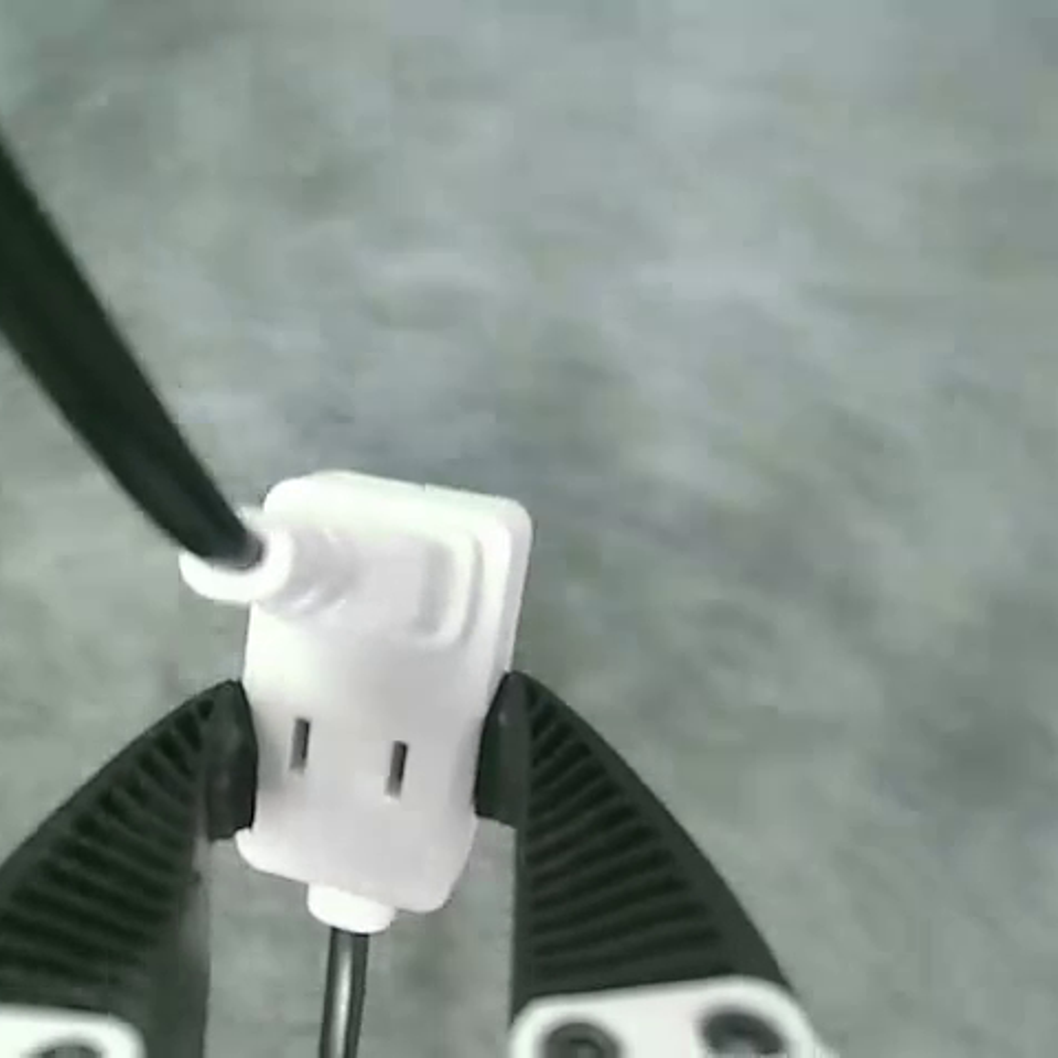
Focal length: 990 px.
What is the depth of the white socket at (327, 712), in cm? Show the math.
Real span ~ 5.2 cm
Endpoints: (299, 881), (368, 477)
Span in the image = sqrt((368 - 299)**2 + (881 - 477)**2) = 410 px
Distance from the camera = focal length * real span / span in the image = 990 * 5.2 / 410 = 12.6 cm
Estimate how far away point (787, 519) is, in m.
0.14
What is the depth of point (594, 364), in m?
0.14
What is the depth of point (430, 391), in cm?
13.9
